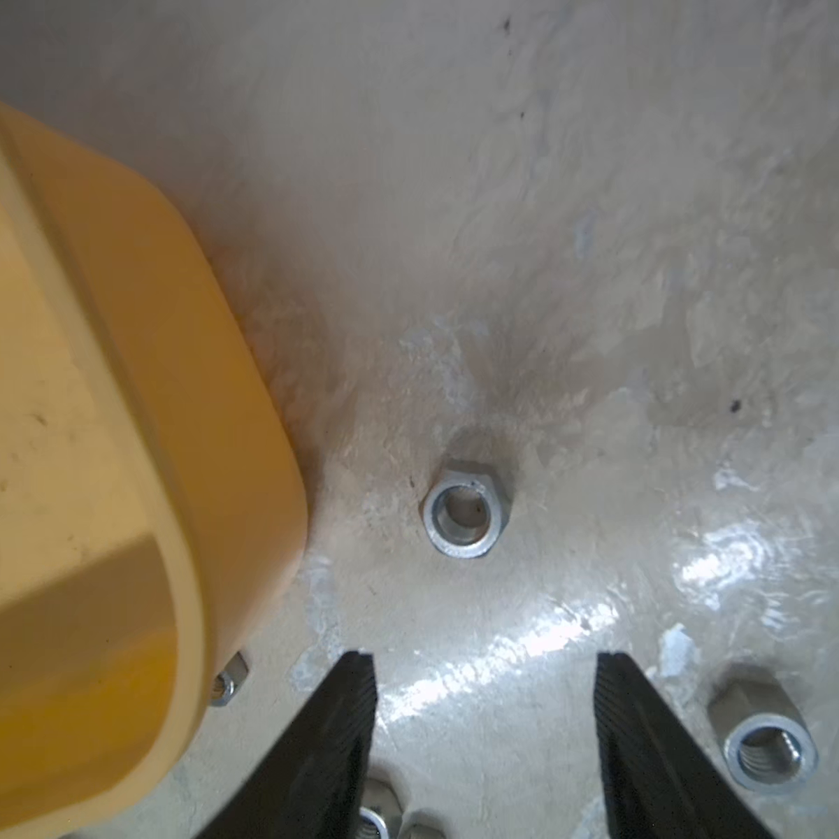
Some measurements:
**Question:** camera to the larger nut at x=466, y=505 distance pls
A. 27.9cm
B. 52.1cm
C. 15.0cm
**Answer:** C

**Question:** For my lab report, what is the width of the larger nut at x=466, y=505?
A. 2.3cm
B. 1.2cm
**Answer:** A

